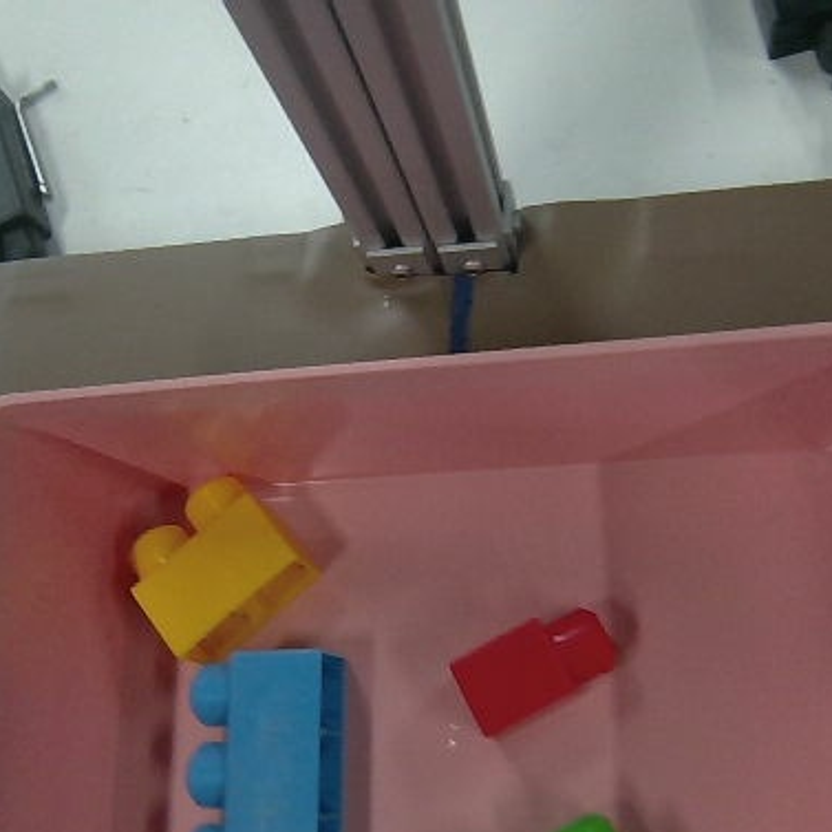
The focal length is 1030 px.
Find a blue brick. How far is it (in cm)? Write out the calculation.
Position in the image: (274, 777)
Opposite edges: (188, 775), (343, 778)
Apparent size = √((343 − 188)² + (778 − 775)²) = 155 px
True size ≈ 6.0 cm
Distance from the camera = focal length × true size ÷ apparent size = 1030 × 6.0 ÷ 155 = 39.9 cm
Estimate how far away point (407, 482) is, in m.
0.44
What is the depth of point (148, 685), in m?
0.44
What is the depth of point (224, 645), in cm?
42.8
